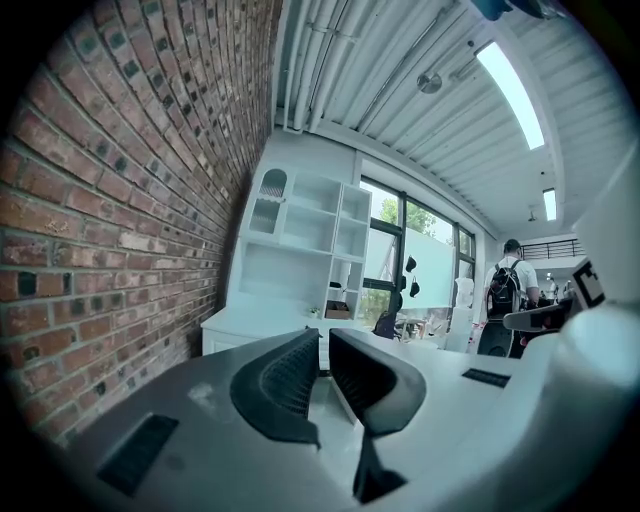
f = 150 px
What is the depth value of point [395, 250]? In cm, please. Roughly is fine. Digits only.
211
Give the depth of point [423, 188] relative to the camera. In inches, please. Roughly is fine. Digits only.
77
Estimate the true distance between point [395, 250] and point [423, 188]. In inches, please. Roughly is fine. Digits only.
42
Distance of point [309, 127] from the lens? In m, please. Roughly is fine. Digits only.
1.24
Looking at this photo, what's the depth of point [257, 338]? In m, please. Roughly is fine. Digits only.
0.63
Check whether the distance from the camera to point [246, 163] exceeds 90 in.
No.
